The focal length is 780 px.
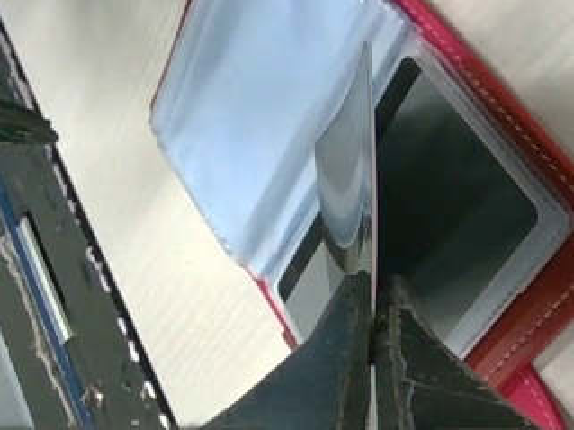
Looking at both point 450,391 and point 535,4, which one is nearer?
point 450,391

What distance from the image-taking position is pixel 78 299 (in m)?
0.355

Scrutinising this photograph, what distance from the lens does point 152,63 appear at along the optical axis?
28.7cm

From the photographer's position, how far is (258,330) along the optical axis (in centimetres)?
25.1

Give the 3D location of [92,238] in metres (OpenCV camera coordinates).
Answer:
(-0.080, 0.010, 0.340)

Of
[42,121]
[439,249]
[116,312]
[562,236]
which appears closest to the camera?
[562,236]

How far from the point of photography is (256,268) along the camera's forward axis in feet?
0.771

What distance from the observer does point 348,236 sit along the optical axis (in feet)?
0.599

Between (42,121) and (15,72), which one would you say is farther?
(15,72)

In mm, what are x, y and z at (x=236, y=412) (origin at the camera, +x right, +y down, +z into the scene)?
(-5, 21, 86)

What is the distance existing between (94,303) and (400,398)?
0.273 m

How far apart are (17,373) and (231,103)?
0.803 ft

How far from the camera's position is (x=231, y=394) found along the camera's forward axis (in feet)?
0.878

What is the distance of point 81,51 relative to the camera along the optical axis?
331 mm

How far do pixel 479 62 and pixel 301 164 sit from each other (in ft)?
0.203

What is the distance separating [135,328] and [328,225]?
14.1 centimetres

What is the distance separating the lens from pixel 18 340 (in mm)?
408

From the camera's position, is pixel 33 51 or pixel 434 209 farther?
pixel 33 51

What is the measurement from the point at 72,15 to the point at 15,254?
0.128 m

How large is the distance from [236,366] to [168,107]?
0.289ft

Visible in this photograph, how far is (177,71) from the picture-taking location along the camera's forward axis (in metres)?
0.253

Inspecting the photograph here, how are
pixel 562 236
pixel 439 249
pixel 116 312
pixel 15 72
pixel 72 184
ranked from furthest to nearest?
pixel 15 72
pixel 72 184
pixel 116 312
pixel 439 249
pixel 562 236

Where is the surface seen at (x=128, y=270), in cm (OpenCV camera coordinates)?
(-6.1, 2.2, 31.7)
